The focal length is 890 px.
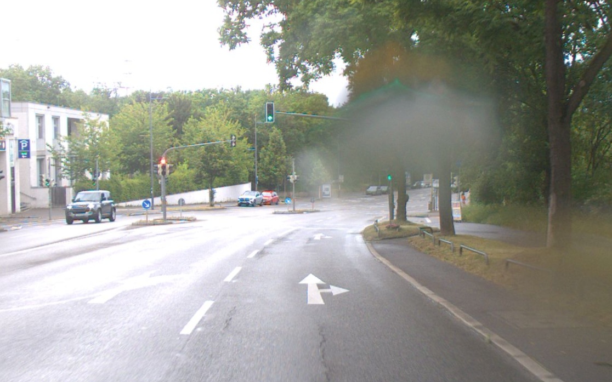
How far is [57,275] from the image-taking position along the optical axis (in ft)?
56.7

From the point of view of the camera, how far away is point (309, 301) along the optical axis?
13.4 metres

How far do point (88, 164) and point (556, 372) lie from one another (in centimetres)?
7285

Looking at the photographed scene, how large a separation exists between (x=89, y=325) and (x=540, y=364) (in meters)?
5.58

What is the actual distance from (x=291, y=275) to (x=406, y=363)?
30.6 feet

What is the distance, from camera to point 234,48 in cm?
2865

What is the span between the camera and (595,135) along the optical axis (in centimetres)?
4105

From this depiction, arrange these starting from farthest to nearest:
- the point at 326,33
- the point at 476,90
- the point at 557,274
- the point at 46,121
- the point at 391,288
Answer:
the point at 46,121 > the point at 476,90 > the point at 326,33 > the point at 391,288 > the point at 557,274

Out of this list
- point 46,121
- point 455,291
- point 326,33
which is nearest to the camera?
point 455,291

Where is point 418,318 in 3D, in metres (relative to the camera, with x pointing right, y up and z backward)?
(1.45, -1.57, -11.36)

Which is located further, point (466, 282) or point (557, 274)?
point (466, 282)

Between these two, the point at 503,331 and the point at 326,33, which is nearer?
the point at 503,331

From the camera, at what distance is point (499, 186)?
129ft

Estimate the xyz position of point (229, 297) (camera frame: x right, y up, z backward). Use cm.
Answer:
(-118, -158, -1368)

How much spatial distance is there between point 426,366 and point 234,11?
21.9 meters

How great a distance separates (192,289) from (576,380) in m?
8.69

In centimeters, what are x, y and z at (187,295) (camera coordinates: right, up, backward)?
(-186, -157, -1400)

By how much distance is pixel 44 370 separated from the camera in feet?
26.2

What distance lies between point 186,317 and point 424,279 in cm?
642

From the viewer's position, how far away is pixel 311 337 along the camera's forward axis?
983cm

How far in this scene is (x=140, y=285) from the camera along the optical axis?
15482mm

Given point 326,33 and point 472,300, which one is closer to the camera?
point 472,300

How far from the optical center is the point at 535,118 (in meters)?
33.6
